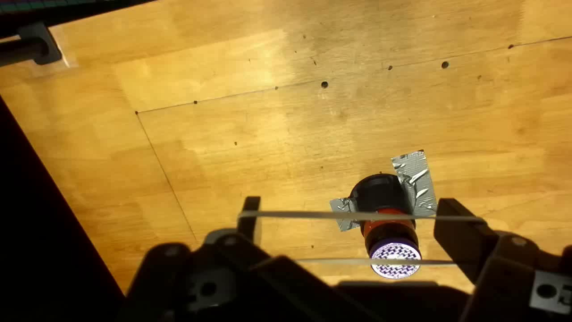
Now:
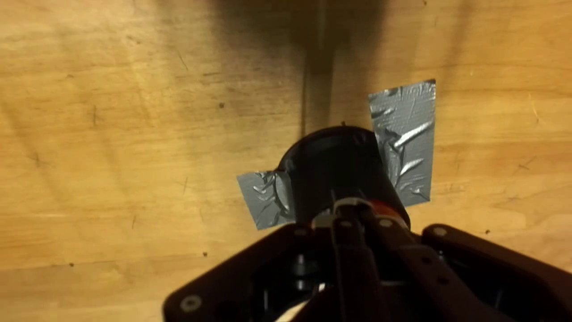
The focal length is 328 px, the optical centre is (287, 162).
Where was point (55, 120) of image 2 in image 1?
[251, 177]
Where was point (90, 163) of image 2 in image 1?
[262, 196]
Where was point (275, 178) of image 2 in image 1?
[348, 201]
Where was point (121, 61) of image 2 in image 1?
[281, 152]
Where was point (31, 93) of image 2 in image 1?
[245, 167]
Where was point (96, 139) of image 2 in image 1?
[266, 184]
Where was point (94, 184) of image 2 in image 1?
[262, 206]
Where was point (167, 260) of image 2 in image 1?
[292, 250]
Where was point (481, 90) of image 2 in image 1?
[450, 153]
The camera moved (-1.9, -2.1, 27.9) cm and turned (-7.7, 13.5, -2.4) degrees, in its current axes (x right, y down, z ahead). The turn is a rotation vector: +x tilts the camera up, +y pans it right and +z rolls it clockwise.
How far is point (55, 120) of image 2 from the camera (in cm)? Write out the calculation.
Match in image 1: (251, 177)
Lens distortion: small
With the camera's turn undone = (251, 177) rotated by (7.7, -13.5, 2.4) degrees = (169, 129)
Disparity in x = 169 − 55 = 114 px
Pixels from centre = 169 − 287 = -118 px
Depth = (focal length × move right − pixels from centre × move ahead) / disparity = (328 × (-1.9) − (-118) × 27.9) / 114 = (-623.2 − (-3292.2)) / 114 = 2669 / 114 = 23.4 cm
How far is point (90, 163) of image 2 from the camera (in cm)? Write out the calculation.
Match in image 1: (262, 196)
Lens distortion: small
With the camera's turn undone = (262, 196) rotated by (7.7, -13.5, 2.4) degrees = (181, 149)
Disparity in x = 181 − 90 = 91 px
Pixels from centre = 181 − 287 = -106 px
Depth = (focal length × move right − pixels from centre × move ahead) / disparity = (328 × (-1.9) − (-106) × 27.9) / 91 = (-623.2 − (-2957.4)) / 91 = 2334.2 / 91 = 25.7 cm
